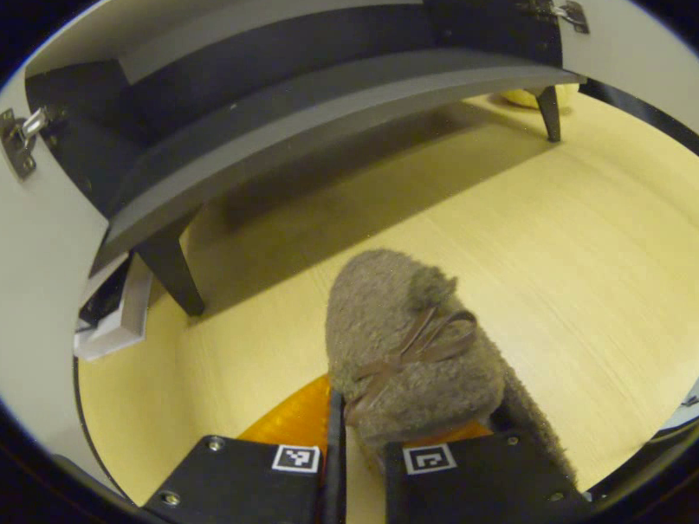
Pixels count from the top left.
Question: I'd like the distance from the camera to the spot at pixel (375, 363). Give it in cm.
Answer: ~8.6 cm

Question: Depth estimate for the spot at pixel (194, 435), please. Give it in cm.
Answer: ~13.0 cm

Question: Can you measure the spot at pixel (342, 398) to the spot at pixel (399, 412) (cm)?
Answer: ~2.9 cm

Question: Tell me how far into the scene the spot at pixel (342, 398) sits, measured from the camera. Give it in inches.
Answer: ~3.7 in

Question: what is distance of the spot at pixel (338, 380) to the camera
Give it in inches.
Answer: ~3.7 in

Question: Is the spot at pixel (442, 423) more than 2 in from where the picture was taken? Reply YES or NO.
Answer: YES

